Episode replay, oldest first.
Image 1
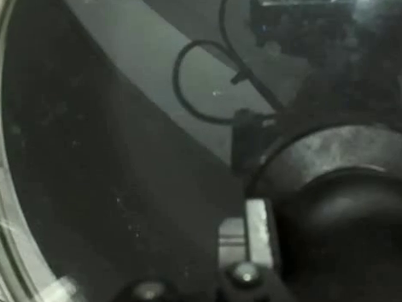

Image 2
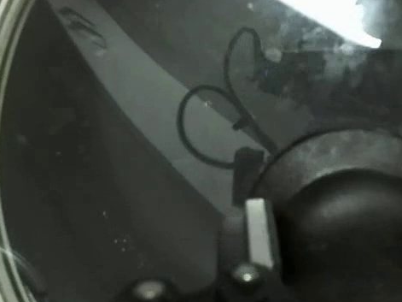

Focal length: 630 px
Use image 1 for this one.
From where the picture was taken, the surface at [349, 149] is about 6.6in away.
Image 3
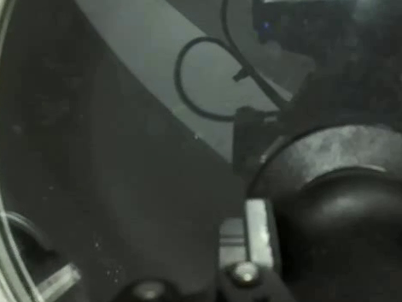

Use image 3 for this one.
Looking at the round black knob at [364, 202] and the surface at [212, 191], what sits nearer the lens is the round black knob at [364, 202].
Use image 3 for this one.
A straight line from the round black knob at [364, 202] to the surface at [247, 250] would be 1.3in long.
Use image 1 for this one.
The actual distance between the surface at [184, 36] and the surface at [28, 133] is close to 2.5in.
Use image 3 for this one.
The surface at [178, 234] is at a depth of 8.6in.
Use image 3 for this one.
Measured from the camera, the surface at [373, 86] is 7.6in away.
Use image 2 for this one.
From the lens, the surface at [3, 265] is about 8.9in away.
